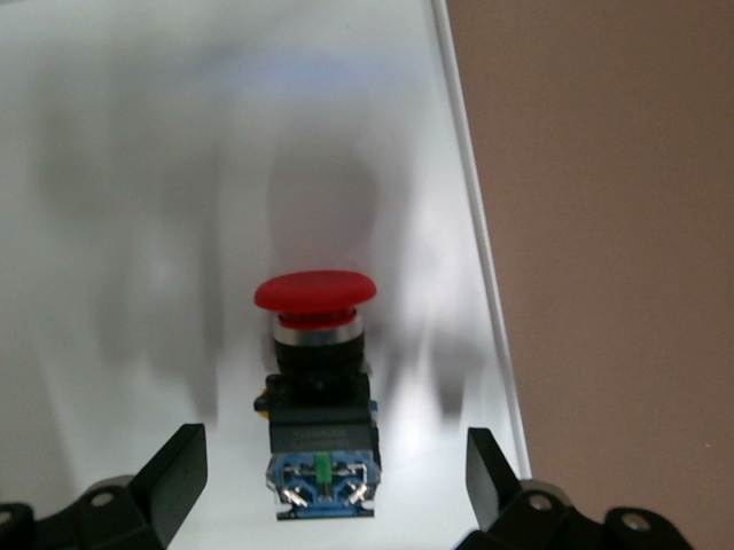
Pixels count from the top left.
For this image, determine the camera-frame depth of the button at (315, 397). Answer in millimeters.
142 millimeters
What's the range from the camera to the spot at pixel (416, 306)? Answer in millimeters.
165 millimeters
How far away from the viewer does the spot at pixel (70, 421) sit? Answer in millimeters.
167 millimeters
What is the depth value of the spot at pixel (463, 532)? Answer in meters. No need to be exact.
0.18 meters
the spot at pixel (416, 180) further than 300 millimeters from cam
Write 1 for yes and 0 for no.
0
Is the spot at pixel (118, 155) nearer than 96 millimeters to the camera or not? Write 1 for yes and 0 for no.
0
